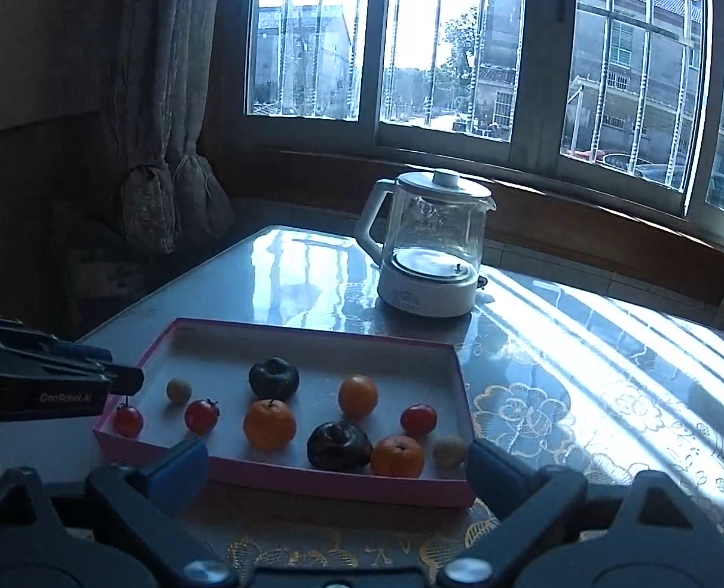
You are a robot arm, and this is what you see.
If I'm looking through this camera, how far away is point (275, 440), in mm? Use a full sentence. From the lens, point (275, 440) is about 326 millimetres away.
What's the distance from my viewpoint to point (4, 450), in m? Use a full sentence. Point (4, 450) is at a depth of 0.282 metres.
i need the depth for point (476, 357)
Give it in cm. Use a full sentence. In this image, the depth of point (476, 357) is roughly 50.1 centimetres.
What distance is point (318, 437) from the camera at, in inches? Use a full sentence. Point (318, 437) has a depth from the camera of 12.9 inches.
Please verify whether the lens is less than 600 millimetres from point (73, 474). yes
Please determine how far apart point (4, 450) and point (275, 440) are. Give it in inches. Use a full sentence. The real-world distance between point (4, 450) and point (275, 440) is approximately 10.1 inches.
